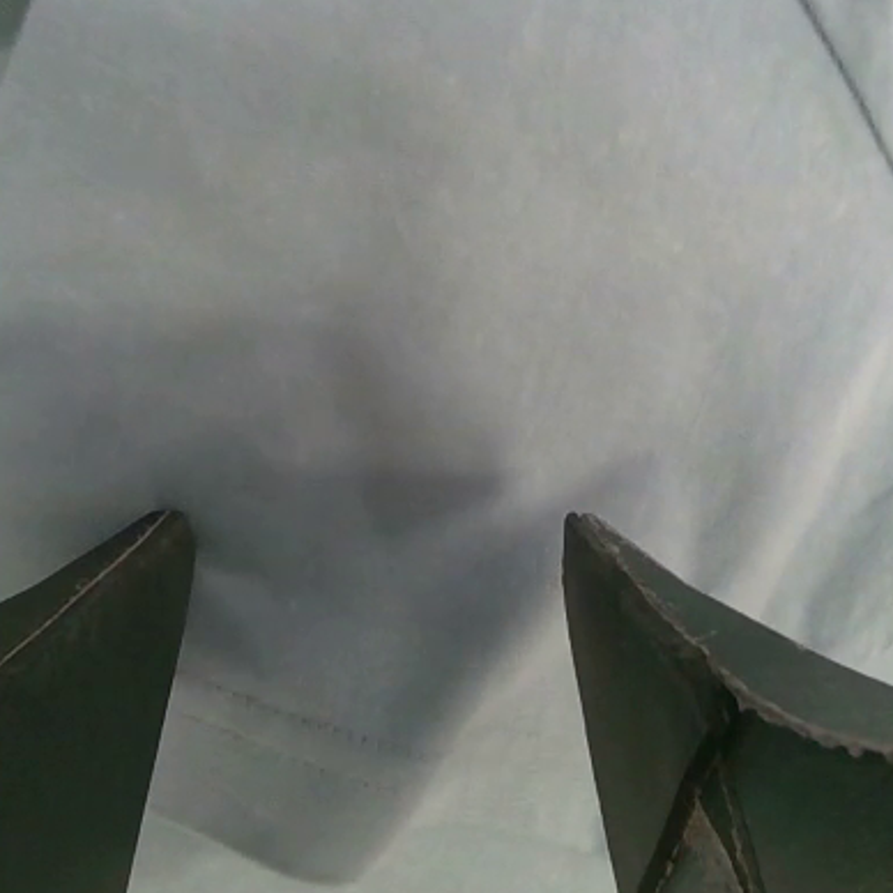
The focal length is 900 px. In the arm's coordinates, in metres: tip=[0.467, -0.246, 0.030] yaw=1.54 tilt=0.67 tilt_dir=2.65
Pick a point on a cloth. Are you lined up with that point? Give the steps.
Cloth: pixel (415, 194)
Where the gripper would land if lowered vertically: (347, 494)
Error right in the picture ≈ 0.012 m
Error up in the picture ≈ 0.053 m
Picture right, in the arm's axes = (cos(yaw), sin(yaw)) = (cos(1.54), sin(1.54)) = (0.031, 1.000)
Picture up, in the arm's axes = (-sin(yaw), cos(yaw)) = (-1.000, 0.031)
Move = error right * picture right + error up * picture up = 0.012 * (0.031, 1.000) + 0.053 * (-1.000, 0.031) = (-0.053, 0.014) m
Goal = tip + move = (0.467, -0.246) + (-0.053, 0.014) = (0.414, -0.232) m
Length of the move = sqrt((-0.053)^2 + 0.014^2) = 0.055 m
Lined up (within 0.02 m)? 0.055 >= 0.02, so no
